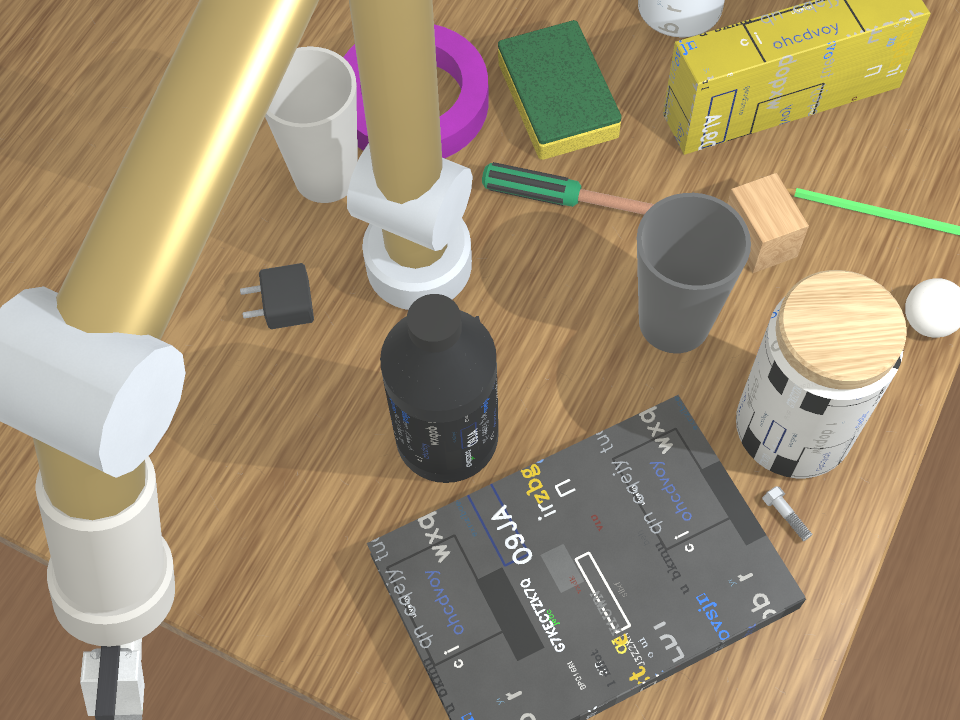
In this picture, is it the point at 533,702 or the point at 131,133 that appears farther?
the point at 131,133

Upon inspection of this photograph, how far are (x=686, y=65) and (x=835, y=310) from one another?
24.5 centimetres

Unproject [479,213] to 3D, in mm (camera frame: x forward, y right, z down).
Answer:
(950, 0, -106)

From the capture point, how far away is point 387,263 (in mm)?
893

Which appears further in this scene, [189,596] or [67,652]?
[67,652]

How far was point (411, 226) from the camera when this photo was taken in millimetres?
826

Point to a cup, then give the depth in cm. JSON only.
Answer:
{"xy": [323, 142], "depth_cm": 88.0}

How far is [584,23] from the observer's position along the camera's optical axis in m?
1.026

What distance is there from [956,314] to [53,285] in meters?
0.619

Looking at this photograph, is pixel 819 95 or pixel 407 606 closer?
pixel 407 606

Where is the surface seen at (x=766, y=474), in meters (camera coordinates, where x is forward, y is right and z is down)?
(0.856, 0.186, 0.074)

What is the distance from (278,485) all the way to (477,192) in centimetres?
26.1

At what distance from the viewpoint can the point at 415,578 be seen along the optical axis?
2.650 ft

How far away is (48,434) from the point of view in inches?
19.94

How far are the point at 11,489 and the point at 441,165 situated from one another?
13.90 inches

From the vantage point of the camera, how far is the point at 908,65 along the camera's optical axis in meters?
0.968

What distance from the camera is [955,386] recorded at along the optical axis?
1918 mm

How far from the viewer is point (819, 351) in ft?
2.398
